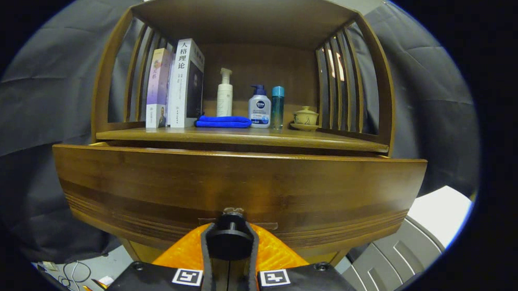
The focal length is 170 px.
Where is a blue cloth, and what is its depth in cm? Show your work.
Location: (226, 121)
Edge pixels: (196, 121), (251, 122)
Apparent size = sqrt((251 - 196)^2 + (122 - 121)^2) = 55 px
Actual size ≈ 13.1 cm
Distance from the camera = focal length * actual size / apparent size = 170 * 13.1 / 55 = 40.5 cm
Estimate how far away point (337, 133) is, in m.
0.389
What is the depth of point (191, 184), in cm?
14.2
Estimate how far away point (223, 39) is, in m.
0.463
